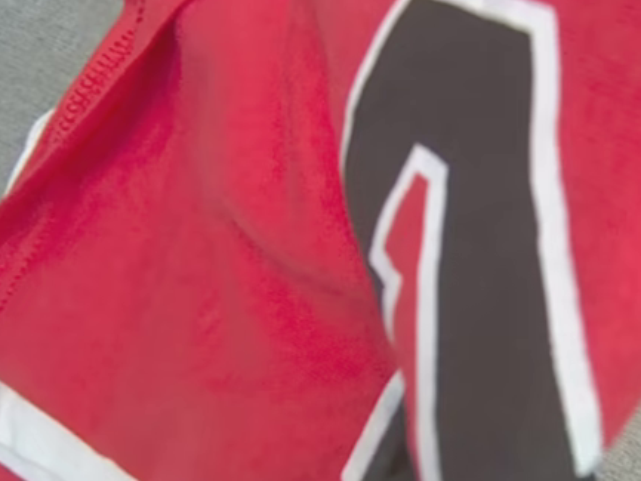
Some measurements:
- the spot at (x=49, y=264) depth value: 0.203 m.
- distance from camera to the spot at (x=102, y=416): 0.190 m.
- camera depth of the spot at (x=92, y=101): 0.199 m.
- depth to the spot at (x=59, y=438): 0.196 m.
